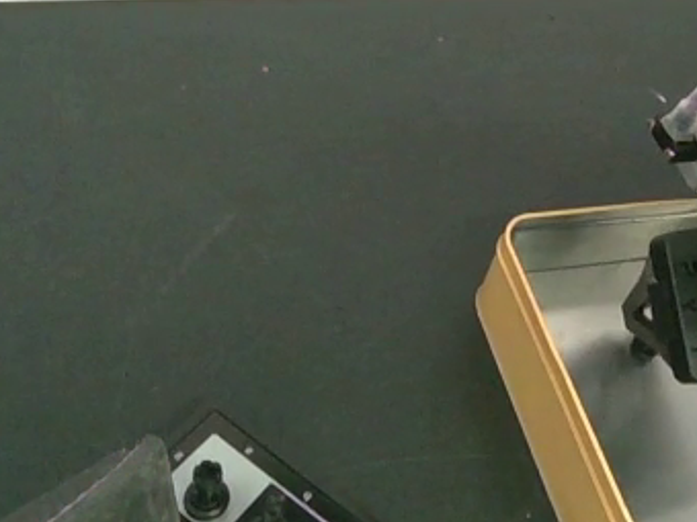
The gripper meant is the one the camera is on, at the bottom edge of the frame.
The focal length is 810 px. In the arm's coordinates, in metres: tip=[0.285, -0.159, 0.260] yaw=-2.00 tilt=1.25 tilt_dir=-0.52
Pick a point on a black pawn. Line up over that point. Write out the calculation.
Black pawn: at (208, 492)
Going straight down, the gripper lands: below the image
Offset right in the image ≈ -0.049 m
Offset up in the image ≈ 0.098 m
Image right, in the arm's axes = (cos(yaw), sin(yaw)) = (cos(-2.00), sin(-2.00)) = (-0.416, -0.909)
Image up, in the arm's axes = (-sin(yaw), cos(yaw)) = (0.909, -0.416)
Move = offset right × image right + offset up × image up = -0.049 × (-0.416, -0.909) + 0.098 × (0.909, -0.416) = (0.109, 0.004) m
New position = tip + move = (0.285, -0.159) + (0.109, 0.004) = (0.394, -0.155) m
Length of the move = √(0.109² + 0.004²) = 0.109 m
Lined up to begin with (within 0.02 m)? 0.109 ≥ 0.02, so no
